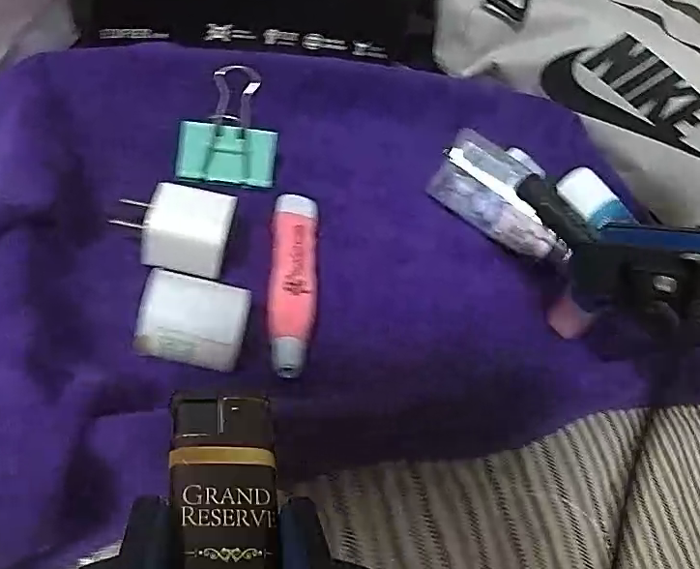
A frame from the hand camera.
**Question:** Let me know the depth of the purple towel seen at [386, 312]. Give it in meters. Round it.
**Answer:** Around 0.24 m

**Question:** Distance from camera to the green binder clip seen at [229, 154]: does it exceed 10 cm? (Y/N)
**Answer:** Y

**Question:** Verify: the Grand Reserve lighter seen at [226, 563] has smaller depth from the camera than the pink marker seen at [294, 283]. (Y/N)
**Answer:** Y

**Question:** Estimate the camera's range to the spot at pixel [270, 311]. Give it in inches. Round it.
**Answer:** Around 8 in

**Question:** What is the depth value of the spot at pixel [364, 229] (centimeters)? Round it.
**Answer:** Around 27 cm

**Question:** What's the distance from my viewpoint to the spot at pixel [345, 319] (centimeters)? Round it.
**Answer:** Around 23 cm

